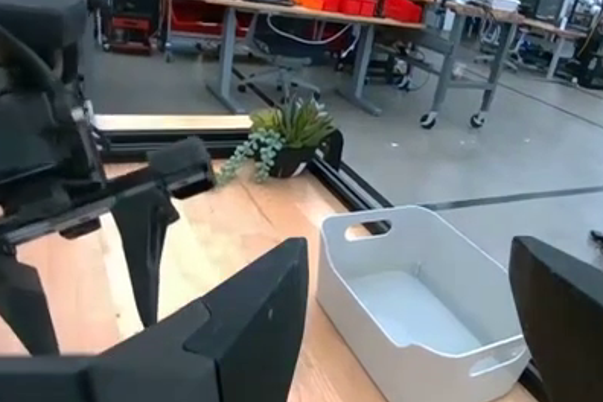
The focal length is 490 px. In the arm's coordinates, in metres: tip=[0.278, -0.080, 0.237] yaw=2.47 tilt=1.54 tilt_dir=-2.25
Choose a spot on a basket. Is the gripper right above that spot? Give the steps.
Basket: at (413, 314)
Going straight down, the gripper lands: below the image
Error right in the image ≈ 0.086 m
Error up in the image ≈ 0.303 m
Image right, in the arm's axes = (cos(yaw), sin(yaw)) = (cos(2.47), sin(2.47)) = (-0.783, 0.622)
Image up, in the arm's axes = (-sin(yaw), cos(yaw)) = (-0.622, -0.783)
Move = error right · image right + error up · image up = 0.086 · (-0.783, 0.622) + 0.303 · (-0.622, -0.783) = (-0.256, -0.184) m
New position = tip + move = (0.278, -0.080) + (-0.256, -0.184) = (0.022, -0.264) m
Distance to move = √((-0.256)² + (-0.184)²) = 0.315 m
Lined up (within 0.02 m)? 0.315 ≥ 0.02, so no
